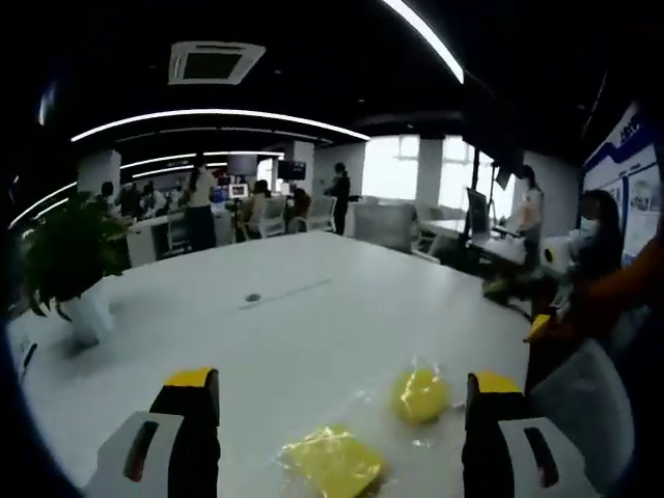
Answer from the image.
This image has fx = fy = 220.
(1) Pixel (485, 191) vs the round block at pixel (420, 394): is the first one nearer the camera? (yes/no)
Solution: No.
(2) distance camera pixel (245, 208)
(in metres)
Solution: About 2.560m.
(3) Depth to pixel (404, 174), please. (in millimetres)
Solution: I'd estimate 4477mm.
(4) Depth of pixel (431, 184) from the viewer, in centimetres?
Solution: I'd say 410.9cm.
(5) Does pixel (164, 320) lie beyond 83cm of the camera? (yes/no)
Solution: No.
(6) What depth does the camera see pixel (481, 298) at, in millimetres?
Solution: Around 574mm.
